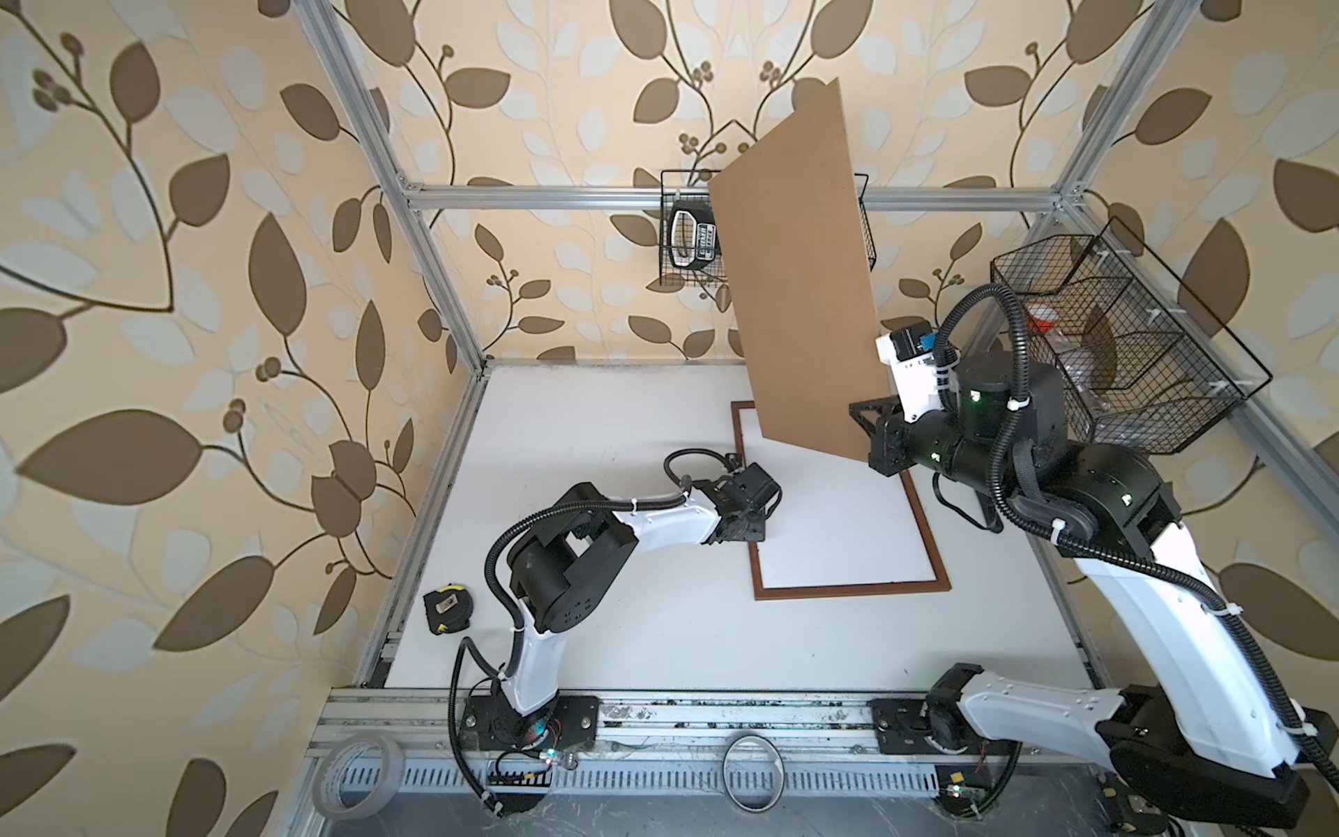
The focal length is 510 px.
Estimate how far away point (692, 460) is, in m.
0.886
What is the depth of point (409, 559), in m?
0.971
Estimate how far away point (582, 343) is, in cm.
123.0
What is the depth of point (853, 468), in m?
1.049
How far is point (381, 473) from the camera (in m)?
0.906
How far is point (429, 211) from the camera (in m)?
0.978
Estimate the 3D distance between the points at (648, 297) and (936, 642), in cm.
86.1
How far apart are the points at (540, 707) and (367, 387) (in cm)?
58.8
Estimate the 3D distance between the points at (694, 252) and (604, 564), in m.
0.586
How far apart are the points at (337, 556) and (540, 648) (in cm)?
46.4
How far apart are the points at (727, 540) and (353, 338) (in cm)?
68.3
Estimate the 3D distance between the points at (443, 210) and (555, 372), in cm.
40.7
